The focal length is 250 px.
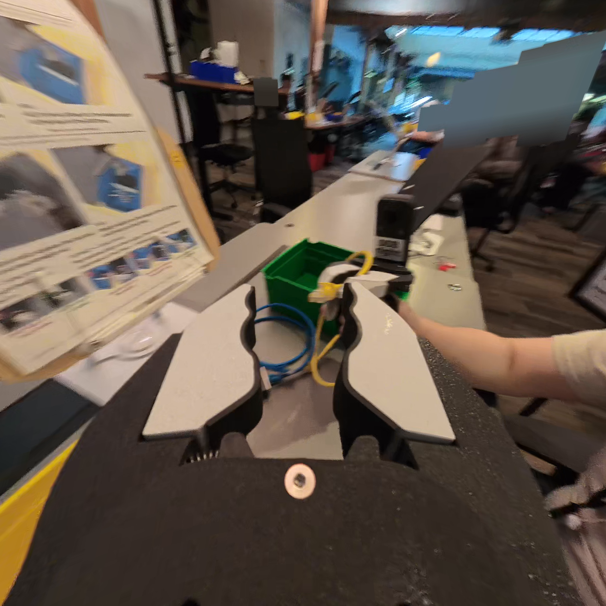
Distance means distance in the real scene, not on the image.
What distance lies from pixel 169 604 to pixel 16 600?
25 mm

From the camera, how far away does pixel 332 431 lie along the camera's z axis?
38.9 centimetres

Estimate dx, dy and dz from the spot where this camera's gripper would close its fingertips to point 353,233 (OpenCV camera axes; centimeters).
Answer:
(20.9, -27.6, 90.0)

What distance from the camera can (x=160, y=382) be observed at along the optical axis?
0.240 ft

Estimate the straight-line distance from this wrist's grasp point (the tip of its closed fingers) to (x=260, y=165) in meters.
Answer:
1.47

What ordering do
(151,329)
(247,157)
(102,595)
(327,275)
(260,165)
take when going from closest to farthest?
(102,595)
(327,275)
(151,329)
(260,165)
(247,157)

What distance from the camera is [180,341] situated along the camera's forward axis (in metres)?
0.09

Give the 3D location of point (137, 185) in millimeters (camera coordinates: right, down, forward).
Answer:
(-229, -162, 352)

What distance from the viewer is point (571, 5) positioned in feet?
12.01

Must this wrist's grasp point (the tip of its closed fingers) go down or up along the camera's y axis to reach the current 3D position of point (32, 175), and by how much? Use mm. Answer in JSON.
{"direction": "up", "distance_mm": 123}

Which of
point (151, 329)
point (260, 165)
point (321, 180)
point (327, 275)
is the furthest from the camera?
point (321, 180)

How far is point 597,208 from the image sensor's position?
304.3 cm

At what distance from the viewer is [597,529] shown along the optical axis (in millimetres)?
330

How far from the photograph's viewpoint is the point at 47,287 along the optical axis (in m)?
0.27

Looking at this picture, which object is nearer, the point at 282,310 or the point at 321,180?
the point at 282,310

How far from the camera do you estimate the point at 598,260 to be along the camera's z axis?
67.9 centimetres

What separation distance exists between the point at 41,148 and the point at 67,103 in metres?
0.07

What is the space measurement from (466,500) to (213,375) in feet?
0.22

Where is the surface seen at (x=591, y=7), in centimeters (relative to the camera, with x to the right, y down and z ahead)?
(411.1, -420.5, 362.1)

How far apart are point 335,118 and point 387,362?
19.047ft

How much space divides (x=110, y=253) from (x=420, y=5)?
6.60m

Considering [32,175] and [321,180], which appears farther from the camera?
[321,180]

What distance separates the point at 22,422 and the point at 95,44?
50.8 cm

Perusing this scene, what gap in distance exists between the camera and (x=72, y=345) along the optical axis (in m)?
0.29

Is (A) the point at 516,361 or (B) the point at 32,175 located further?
(A) the point at 516,361

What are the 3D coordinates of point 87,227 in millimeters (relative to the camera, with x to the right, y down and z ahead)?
(-257, -90, 303)

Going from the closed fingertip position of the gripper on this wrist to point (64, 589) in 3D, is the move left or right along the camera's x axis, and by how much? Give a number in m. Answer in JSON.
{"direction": "left", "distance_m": 0.034}
